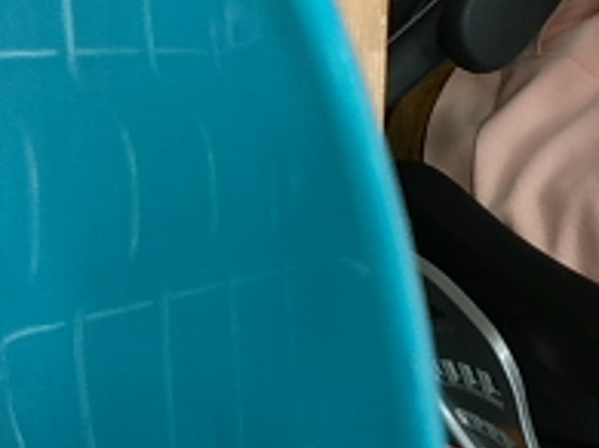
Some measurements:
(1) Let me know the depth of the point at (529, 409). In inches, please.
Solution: The camera is 23.2 inches from the point at (529, 409).
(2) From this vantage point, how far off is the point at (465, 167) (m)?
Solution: 0.706 metres.
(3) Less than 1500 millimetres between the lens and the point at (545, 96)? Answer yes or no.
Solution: yes
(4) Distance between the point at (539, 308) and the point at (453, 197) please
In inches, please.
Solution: 4.6 inches or so.
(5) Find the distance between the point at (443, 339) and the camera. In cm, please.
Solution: Maybe 63.4 centimetres.
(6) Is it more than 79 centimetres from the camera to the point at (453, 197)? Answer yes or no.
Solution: no
